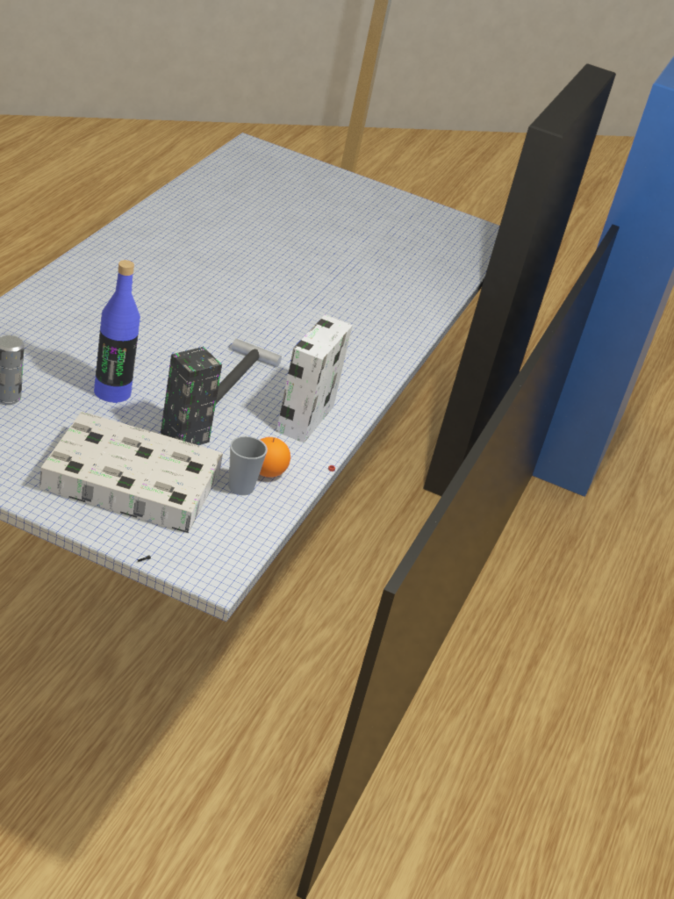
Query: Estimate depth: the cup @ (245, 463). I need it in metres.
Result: 2.47 metres.
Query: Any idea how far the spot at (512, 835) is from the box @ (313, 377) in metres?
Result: 1.06 metres.
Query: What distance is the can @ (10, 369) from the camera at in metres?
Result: 2.56 metres.
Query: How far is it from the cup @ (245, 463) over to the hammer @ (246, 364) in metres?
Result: 0.43 metres.
